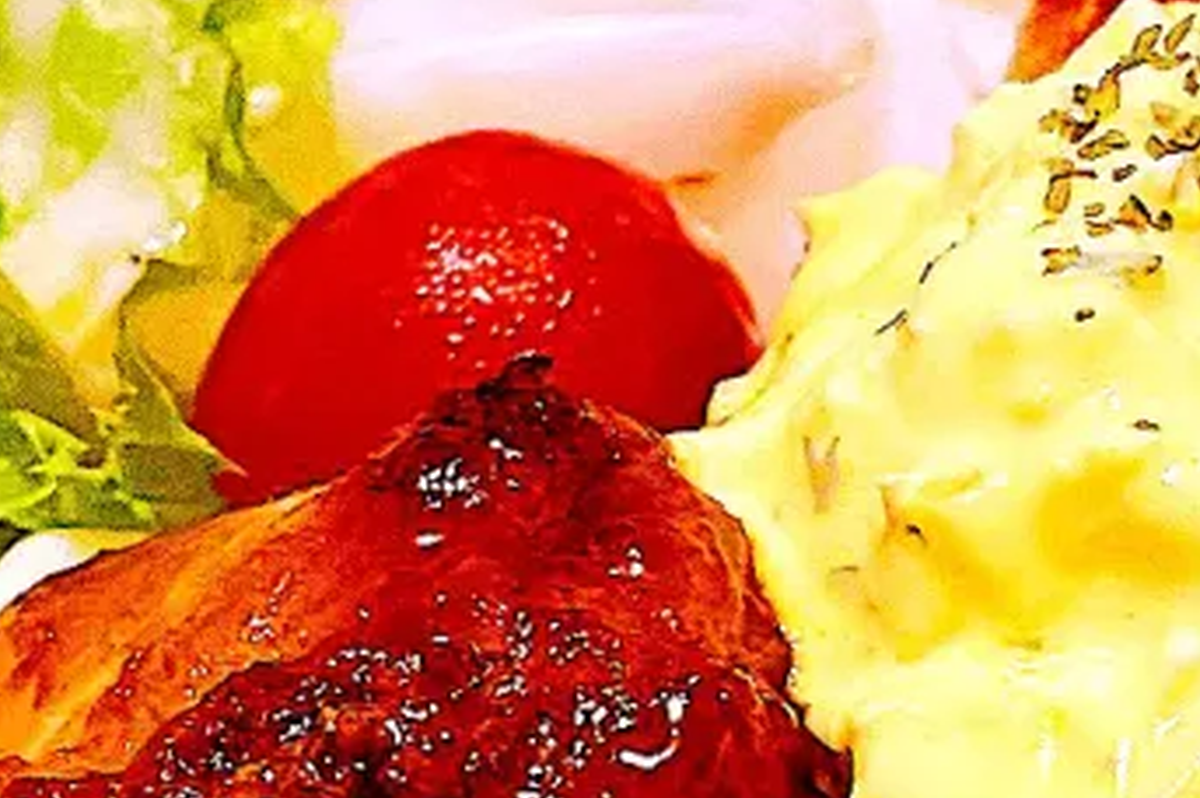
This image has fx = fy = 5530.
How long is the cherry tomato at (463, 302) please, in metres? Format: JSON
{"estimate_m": 0.034}
